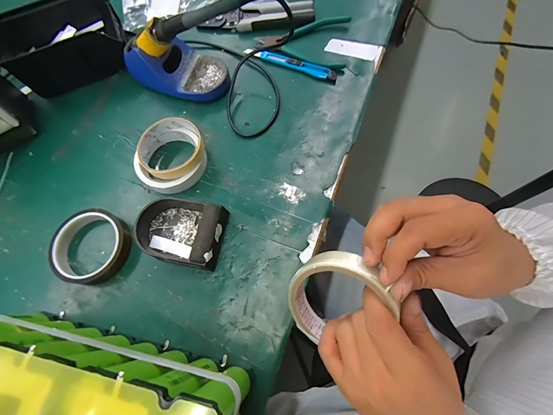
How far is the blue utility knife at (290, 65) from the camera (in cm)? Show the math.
Opposite edges: (256, 53), (336, 77)
Physical span across the view ~ 13.1 cm
Apparent span = sqrt((336 - 256)**2 + (77 - 53)**2) = 84 px
Focal length ~ 290 px
Distance = focal length * physical span / apparent span = 290 * 13.1 / 84 = 45.2 cm
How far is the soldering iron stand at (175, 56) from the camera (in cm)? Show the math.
Opposite edges: (132, 38), (221, 97)
Physical span across the view ~ 15.5 cm
Apparent span = sqrt((221 - 132)**2 + (97 - 38)**2) = 107 px
Distance = focal length * physical span / apparent span = 290 * 15.5 / 107 = 42.0 cm
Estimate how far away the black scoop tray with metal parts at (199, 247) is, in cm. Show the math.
Opposite edges: (134, 224), (221, 242)
Physical span across the view ~ 10.8 cm
Apparent span = sqrt((221 - 134)**2 + (242 - 224)**2) = 89 px
Distance = focal length * physical span / apparent span = 290 * 10.8 / 89 = 35.2 cm
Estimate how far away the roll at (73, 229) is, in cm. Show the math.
Opposite edges: (49, 246), (131, 246)
Physical span across the view ~ 10.3 cm
Apparent span = 131 - 49 = 82 px
Distance = focal length * physical span / apparent span = 290 * 10.3 / 82 = 36.4 cm
